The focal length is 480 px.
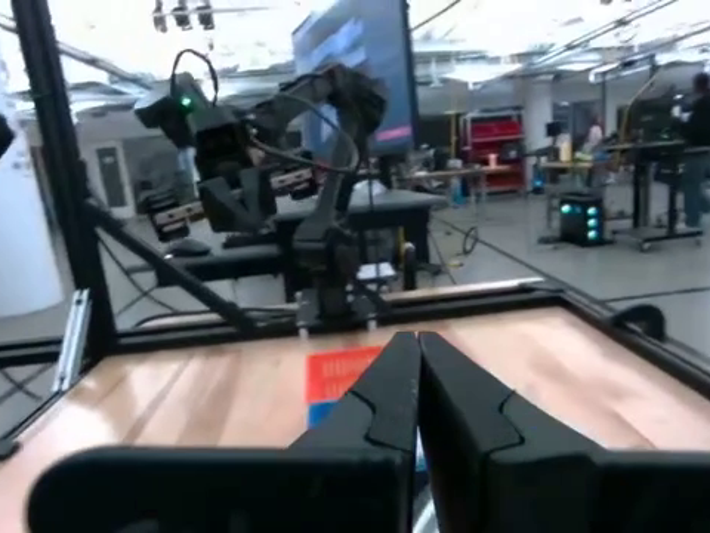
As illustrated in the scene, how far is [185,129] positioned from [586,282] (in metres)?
3.627

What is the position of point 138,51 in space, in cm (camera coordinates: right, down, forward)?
(-201.8, -200.6, 453.6)

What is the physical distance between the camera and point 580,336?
2.108ft

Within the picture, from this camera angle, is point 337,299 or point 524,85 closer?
point 337,299

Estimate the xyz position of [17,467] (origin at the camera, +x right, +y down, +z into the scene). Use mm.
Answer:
(-328, 195, 472)

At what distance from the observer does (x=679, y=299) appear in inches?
122.37

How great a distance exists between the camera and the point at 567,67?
5097 millimetres

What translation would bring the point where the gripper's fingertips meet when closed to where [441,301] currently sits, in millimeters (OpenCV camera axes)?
(134, 40, 712)

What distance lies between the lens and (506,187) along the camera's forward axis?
210.81 inches

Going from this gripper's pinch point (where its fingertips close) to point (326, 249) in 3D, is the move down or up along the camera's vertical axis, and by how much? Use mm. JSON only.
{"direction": "up", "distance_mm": 44}

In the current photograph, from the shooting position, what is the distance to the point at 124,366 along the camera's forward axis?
701mm

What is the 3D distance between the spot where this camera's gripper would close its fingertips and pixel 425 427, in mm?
23

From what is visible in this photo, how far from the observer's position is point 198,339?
75.4 centimetres

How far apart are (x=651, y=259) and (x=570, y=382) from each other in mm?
4083

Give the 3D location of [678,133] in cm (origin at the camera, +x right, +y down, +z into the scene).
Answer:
(290.2, -118.9, 419.6)

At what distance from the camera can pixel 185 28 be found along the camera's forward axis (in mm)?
4575

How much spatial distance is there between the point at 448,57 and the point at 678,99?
7.099ft

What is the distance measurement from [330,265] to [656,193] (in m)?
5.054

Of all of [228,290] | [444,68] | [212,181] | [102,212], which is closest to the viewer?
[212,181]

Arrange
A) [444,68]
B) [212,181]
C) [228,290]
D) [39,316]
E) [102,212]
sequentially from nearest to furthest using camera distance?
1. [212,181]
2. [102,212]
3. [228,290]
4. [39,316]
5. [444,68]

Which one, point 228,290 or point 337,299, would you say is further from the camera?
point 228,290

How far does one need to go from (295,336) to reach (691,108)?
4758mm

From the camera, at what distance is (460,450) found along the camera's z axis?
0.070 meters

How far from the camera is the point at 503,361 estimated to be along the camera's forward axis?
592mm

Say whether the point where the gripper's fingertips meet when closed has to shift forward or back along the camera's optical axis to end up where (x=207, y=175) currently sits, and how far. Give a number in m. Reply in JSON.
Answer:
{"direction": "forward", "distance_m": 0.391}

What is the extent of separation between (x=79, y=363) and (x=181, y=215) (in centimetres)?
32.7
